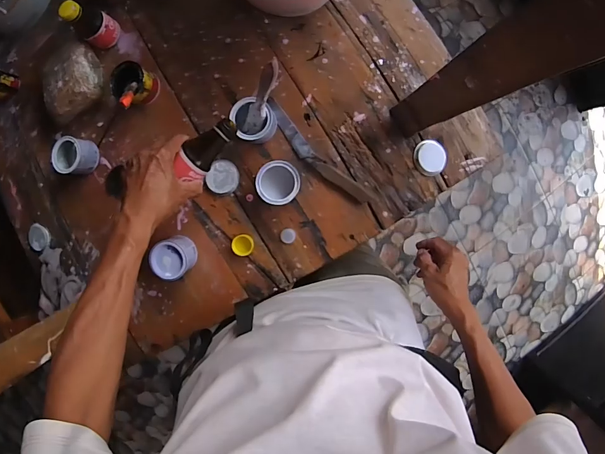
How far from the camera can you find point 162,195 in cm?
40.3

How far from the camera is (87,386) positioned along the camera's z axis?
27.6 cm

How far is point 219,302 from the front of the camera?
578 mm

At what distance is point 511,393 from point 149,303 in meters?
0.541

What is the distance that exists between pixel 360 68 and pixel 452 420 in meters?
0.477

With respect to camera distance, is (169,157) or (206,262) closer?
(169,157)

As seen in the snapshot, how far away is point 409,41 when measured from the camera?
533 millimetres

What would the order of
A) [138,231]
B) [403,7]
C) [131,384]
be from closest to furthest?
[138,231], [403,7], [131,384]

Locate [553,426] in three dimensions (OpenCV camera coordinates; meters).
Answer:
(0.250, 0.196, 0.287)

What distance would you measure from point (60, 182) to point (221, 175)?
0.288m

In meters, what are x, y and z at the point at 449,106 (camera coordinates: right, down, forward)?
(0.145, -0.117, 0.351)

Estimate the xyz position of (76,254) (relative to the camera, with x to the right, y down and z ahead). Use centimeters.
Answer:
(-38.1, 4.9, 58.0)

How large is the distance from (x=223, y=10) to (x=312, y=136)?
24.7 cm

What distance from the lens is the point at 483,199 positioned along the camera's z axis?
1.276 metres

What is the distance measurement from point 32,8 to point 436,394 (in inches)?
33.99

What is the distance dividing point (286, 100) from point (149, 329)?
0.423m

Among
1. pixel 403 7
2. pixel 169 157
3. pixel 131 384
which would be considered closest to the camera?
pixel 169 157

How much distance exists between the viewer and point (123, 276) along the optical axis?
346 mm

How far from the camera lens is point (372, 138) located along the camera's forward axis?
55.5 centimetres

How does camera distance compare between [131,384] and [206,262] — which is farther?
[131,384]

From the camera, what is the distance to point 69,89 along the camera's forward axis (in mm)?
482

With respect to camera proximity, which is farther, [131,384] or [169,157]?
[131,384]

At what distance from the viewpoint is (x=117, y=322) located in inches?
12.95
